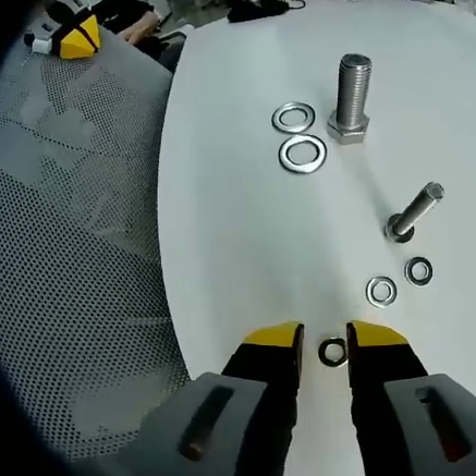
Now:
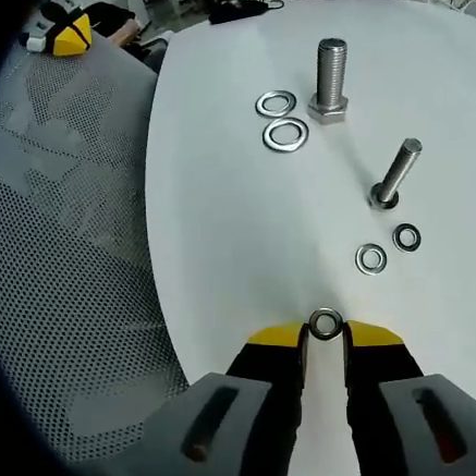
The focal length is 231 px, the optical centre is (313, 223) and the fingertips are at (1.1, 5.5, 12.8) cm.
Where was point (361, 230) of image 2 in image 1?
[374, 261]
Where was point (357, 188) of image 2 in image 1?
[373, 217]
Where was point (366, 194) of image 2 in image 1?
[382, 224]
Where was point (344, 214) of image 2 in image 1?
[358, 242]
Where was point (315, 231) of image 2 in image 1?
[327, 257]
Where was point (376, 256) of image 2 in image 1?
[386, 289]
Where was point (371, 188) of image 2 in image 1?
[388, 219]
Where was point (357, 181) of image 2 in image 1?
[374, 210]
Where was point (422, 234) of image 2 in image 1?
[433, 268]
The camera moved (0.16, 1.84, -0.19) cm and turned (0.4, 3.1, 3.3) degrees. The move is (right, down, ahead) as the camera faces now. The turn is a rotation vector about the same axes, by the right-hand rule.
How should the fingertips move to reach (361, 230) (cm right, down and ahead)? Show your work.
Match in image 1: (374, 261)
Lens distortion: small
Without the rotation = (374, 261) rotated by (-0.4, -3.1, -3.3) degrees = (363, 259)
Parallax in y = 259 − 230 = 29 px
Pixels from centre = 259 − 223 = 36 px
Depth = (focal length × move down − pixels from centre × move ahead) ÷ parallax = (231 × 1.84 − 36 × (-0.19)) ÷ 29 = (425.04 − (-6.84)) ÷ 29 = 431.88 ÷ 29 = 14.9 cm
Right of the camera = (x − centre x) × depth ÷ focal length = (361 − 313) × 14.9 ÷ 231 = 3.1 cm
Down from the camera = (y − centre y) × depth ÷ focal length = (230 − 223) × 14.9 ÷ 231 = 0.5 cm
From the fingertips = (right, down, depth) − fingertips = (3.1, 0.5, 14.9) − (1.1, 5.5, 12.8) = (2.0, -5.0, 2.1) cm
Between the fingers? no
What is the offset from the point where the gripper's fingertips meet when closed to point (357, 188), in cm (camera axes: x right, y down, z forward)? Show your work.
Match in image 1: (373, 217)
Lens distortion: small
Without the rotation = (373, 217) rotated by (-0.4, -3.1, -3.3) degrees = (359, 216)
Parallax in y = 216 − 188 = 28 px
Pixels from centre = 216 − 223 = -7 px
Depth = (focal length × move down − pixels from centre × move ahead) ÷ parallax = (231 × 1.84 − (-7) × (-0.19)) ÷ 28 = (425.04 − 1.33) ÷ 28 = 423.71 ÷ 28 = 15.1 cm
Right of the camera = (x − centre x) × depth ÷ focal length = (357 − 313) × 15.1 ÷ 231 = 2.9 cm
Down from the camera = (y − centre y) × depth ÷ focal length = (188 − 223) × 15.1 ÷ 231 = -2.3 cm
From the fingertips = (right, down, depth) − fingertips = (2.9, -2.3, 15.1) − (1.1, 5.5, 12.8) = (1.8, -7.8, 2.3) cm
Between the fingers? no
